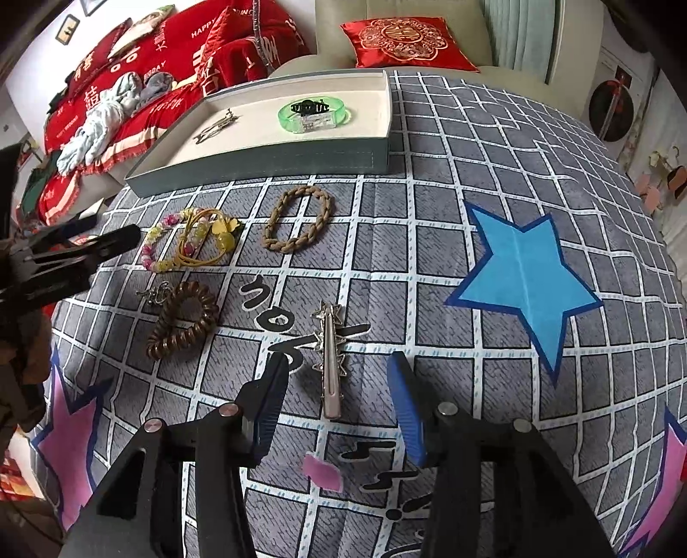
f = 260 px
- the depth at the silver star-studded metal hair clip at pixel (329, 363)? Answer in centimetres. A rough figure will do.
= 13
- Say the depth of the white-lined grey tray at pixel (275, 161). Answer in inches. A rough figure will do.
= 8
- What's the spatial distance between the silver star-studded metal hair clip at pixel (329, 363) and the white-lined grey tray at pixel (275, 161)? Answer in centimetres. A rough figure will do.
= 16
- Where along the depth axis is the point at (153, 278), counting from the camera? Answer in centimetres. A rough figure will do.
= 18
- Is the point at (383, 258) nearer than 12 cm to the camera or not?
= no
